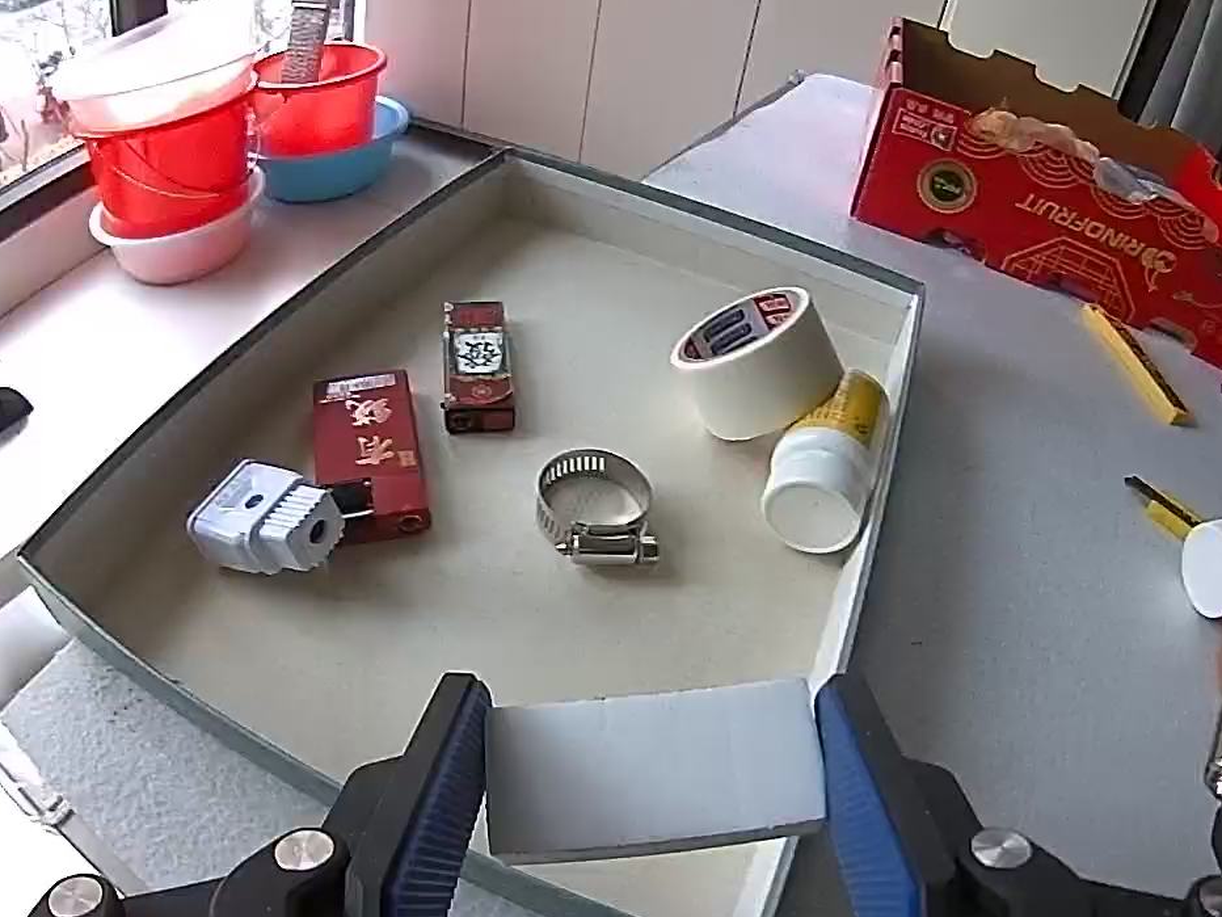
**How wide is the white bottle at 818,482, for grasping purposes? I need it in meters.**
About 0.032 m.

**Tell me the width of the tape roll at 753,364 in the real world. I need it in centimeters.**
About 5.0 cm.

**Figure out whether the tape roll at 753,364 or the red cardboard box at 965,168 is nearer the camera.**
The tape roll.

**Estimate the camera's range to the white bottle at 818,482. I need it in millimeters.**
About 237 mm.

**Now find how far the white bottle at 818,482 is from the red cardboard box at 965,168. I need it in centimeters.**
About 27.8 cm.

